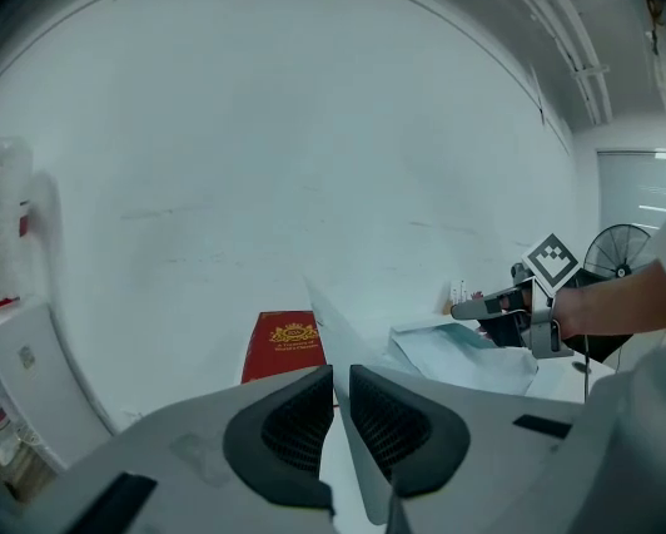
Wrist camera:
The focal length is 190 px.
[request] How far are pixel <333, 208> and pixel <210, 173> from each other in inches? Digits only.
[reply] 12.2
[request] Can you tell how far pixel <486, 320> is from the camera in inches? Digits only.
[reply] 9.2
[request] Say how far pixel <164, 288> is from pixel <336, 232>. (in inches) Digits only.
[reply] 18.5
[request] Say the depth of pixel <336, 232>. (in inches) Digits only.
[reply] 19.1
